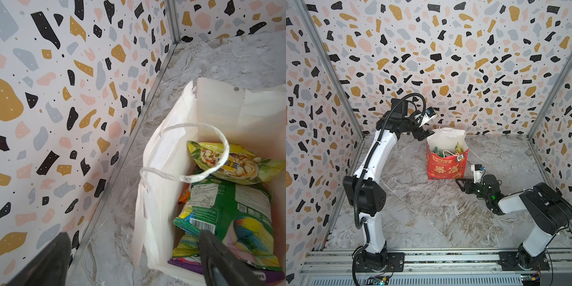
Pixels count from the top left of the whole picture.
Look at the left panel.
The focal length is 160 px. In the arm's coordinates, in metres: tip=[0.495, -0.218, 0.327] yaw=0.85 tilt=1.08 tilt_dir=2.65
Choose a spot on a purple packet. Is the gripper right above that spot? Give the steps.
Purple packet: pixel (186, 264)
Spot straight below the gripper: (192, 251)
Gap right in the picture ~ 0.028 m, after correcting for the viewing angle (in raw pixels, the point is left of the landing spot)
Gap up in the picture ~ -0.012 m
Picture right, in the arm's axes = (cos(yaw), sin(yaw)) = (cos(0.85), sin(0.85)) = (0.660, 0.751)
Picture up, in the arm's axes = (-sin(yaw), cos(yaw)) = (-0.751, 0.660)
Move = gap right * picture right + gap up * picture up = 0.028 * (0.660, 0.751) + (-0.012) * (-0.751, 0.660) = (0.027, 0.013) m
New position = tip + move = (0.495, -0.218) + (0.027, 0.013) = (0.522, -0.205) m
Length of the move = sqrt(0.027**2 + 0.013**2) = 0.030 m
Lined up (within 0.02 m)? 0.030 >= 0.02, so no
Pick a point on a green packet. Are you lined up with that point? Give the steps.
Green packet: pixel (230, 210)
Spot straight below the gripper: (192, 251)
Gap right in the picture ~ 0.077 m
Gap up in the picture ~ 0.046 m
Picture right, in the arm's axes = (cos(yaw), sin(yaw)) = (cos(0.85), sin(0.85)) = (0.660, 0.751)
Picture up, in the arm's axes = (-sin(yaw), cos(yaw)) = (-0.751, 0.660)
Move = gap right * picture right + gap up * picture up = 0.077 * (0.660, 0.751) + 0.046 * (-0.751, 0.660) = (0.016, 0.088) m
New position = tip + move = (0.495, -0.218) + (0.016, 0.088) = (0.511, -0.130) m
Length of the move = sqrt(0.016**2 + 0.088**2) = 0.089 m
Lined up (within 0.02 m)? 0.089 >= 0.02, so no
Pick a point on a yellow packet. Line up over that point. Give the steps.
Yellow packet: pixel (238, 163)
Spot straight below the gripper: (192, 251)
Gap right in the picture ~ 0.102 m
Gap up in the picture ~ 0.105 m
Picture right, in the arm's axes = (cos(yaw), sin(yaw)) = (cos(0.85), sin(0.85)) = (0.660, 0.751)
Picture up, in the arm's axes = (-sin(yaw), cos(yaw)) = (-0.751, 0.660)
Move = gap right * picture right + gap up * picture up = 0.102 * (0.660, 0.751) + 0.105 * (-0.751, 0.660) = (-0.012, 0.146) m
New position = tip + move = (0.495, -0.218) + (-0.012, 0.146) = (0.483, -0.072) m
Length of the move = sqrt((-0.012)**2 + 0.146**2) = 0.146 m
Lined up before the move (within 0.02 m)? 0.146 >= 0.02, so no
